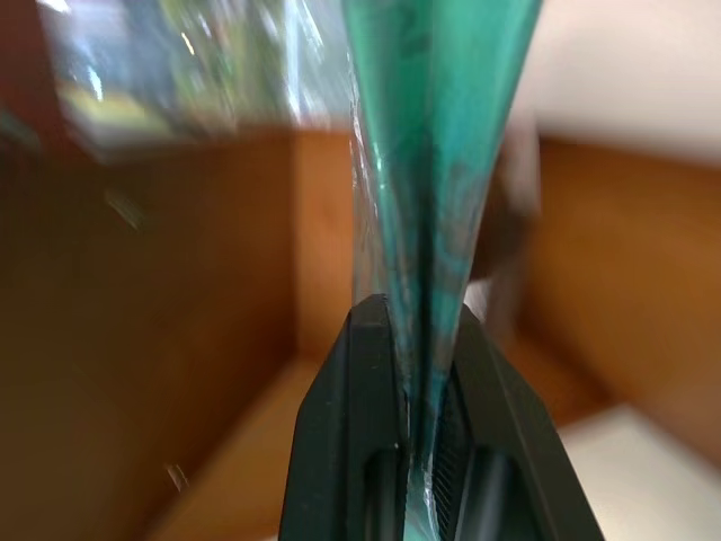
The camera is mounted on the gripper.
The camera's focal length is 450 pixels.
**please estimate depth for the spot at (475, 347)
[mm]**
~69 mm

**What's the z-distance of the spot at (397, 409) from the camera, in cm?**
~6 cm

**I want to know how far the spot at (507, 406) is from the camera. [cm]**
~6 cm

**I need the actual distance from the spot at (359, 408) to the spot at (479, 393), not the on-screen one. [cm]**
~2 cm

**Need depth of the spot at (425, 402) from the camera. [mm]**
~70 mm

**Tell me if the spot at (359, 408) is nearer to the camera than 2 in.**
no

